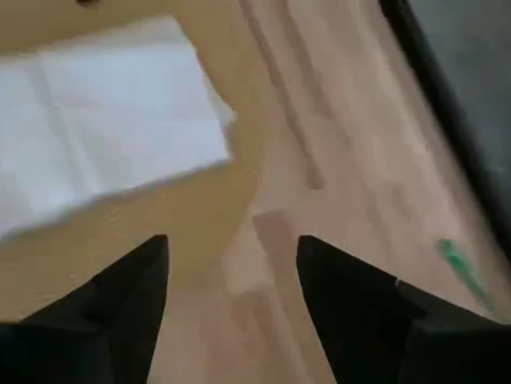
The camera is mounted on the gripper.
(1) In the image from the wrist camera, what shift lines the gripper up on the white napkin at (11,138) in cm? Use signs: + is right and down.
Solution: (-15.0, -0.5)
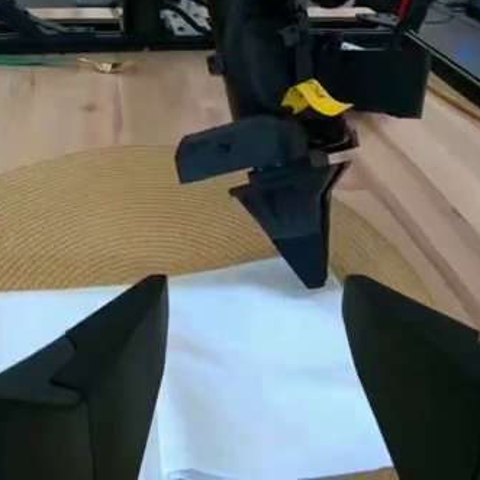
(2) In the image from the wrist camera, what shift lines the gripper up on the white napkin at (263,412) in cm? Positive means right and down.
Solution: (1.2, 12.1)
